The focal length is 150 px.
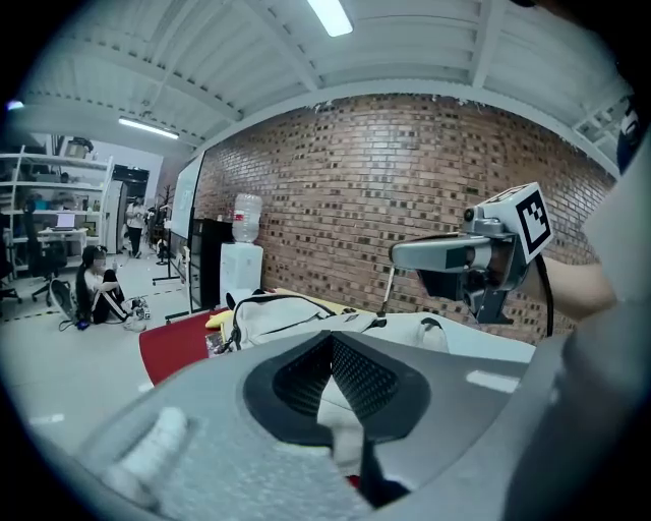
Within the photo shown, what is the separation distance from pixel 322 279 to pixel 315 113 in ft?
5.47

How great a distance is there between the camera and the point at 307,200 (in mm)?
1311

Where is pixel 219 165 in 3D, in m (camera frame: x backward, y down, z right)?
(-1.922, -1.437, -1.725)

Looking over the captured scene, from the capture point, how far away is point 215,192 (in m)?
1.95

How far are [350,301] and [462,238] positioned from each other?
1.14 metres

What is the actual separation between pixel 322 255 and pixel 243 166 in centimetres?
159.9

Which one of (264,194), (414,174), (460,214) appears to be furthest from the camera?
(264,194)

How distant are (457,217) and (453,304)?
2.040ft

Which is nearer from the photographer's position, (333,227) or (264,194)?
(333,227)

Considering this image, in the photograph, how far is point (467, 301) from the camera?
6.00 inches

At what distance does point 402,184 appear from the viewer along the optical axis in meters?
1.00

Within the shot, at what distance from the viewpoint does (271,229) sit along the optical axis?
1.49 m

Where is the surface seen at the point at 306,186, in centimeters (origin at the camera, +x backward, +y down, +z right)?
(-131.1, -62.7, -19.6)

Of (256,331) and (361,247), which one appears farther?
(361,247)

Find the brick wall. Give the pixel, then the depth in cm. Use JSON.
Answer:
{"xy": [406, 183], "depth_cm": 98.8}

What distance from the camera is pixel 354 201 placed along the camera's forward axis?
1150mm

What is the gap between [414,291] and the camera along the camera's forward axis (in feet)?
3.32

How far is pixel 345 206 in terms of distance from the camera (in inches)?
46.52
